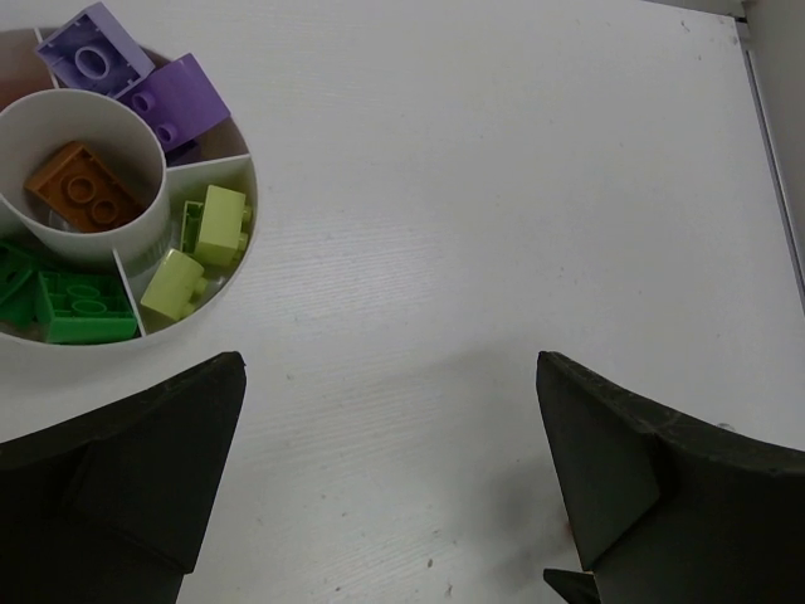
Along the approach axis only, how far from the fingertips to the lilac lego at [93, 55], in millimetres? 143 mm
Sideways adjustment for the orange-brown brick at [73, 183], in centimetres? 15 cm left
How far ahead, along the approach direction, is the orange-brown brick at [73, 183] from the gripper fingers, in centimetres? 11 cm
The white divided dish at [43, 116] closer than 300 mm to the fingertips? yes
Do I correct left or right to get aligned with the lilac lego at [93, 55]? left
